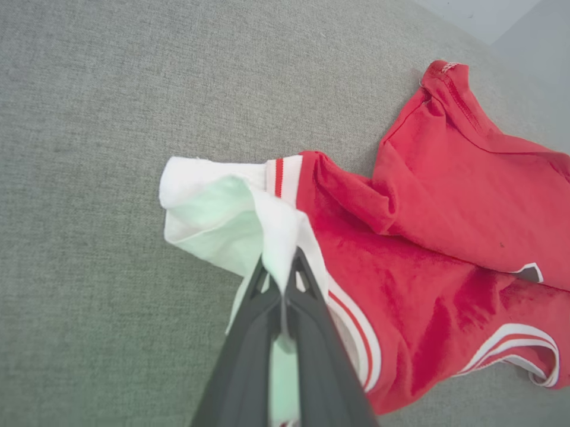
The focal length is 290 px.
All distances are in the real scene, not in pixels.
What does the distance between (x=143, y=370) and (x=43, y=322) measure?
1.70 inches

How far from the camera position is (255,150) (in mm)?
161

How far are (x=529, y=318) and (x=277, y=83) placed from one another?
0.235 metres

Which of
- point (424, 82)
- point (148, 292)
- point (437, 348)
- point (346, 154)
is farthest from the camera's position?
point (424, 82)

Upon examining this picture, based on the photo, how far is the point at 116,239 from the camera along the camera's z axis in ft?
0.416

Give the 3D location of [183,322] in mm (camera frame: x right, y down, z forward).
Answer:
(-44, 48, 130)

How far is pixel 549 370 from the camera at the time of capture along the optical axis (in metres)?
0.193

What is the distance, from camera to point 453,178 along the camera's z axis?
0.214 m

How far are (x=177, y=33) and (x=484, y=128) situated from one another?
250 millimetres

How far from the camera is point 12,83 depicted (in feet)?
0.418

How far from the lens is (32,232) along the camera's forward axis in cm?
11.7

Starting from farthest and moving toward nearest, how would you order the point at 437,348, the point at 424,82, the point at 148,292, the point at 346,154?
the point at 424,82 → the point at 346,154 → the point at 437,348 → the point at 148,292

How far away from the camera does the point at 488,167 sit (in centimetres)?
23.6

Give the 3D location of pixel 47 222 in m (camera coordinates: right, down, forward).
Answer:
(-0.098, 0.004, 0.119)

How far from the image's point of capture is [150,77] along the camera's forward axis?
5.98 inches

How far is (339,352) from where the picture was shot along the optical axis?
0.062 meters

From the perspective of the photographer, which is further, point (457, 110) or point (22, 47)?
point (457, 110)

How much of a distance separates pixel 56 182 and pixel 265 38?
15.1 centimetres

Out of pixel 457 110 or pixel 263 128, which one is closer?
pixel 263 128

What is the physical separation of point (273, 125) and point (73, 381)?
150 mm

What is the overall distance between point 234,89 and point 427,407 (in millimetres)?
213

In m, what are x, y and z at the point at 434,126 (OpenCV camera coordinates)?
(0.112, -0.066, 0.216)

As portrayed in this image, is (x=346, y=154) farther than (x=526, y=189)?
No
